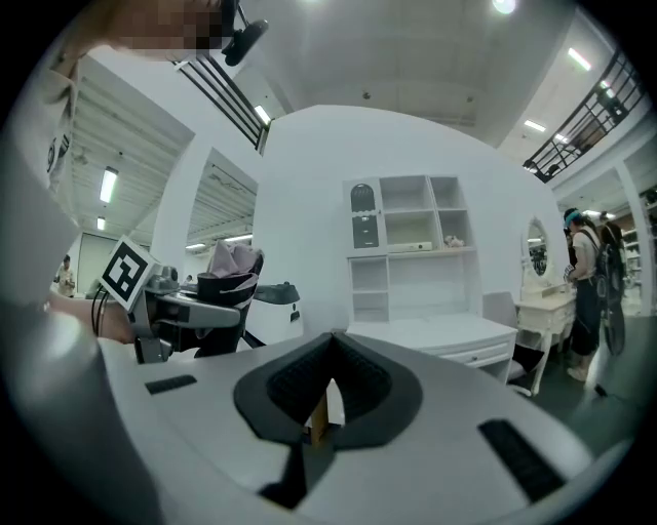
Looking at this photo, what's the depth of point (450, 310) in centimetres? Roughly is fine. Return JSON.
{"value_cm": 108}
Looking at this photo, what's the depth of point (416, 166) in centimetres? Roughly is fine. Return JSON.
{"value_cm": 126}
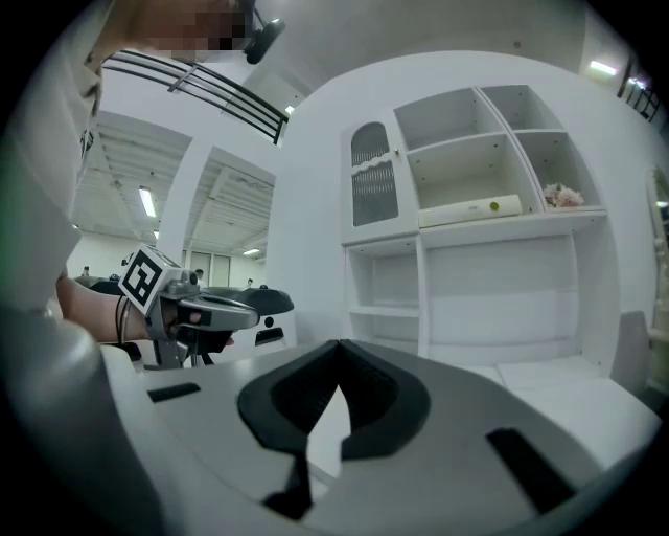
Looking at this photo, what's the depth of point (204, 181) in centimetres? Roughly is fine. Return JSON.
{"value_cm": 183}
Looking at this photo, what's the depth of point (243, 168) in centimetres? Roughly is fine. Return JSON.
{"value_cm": 147}
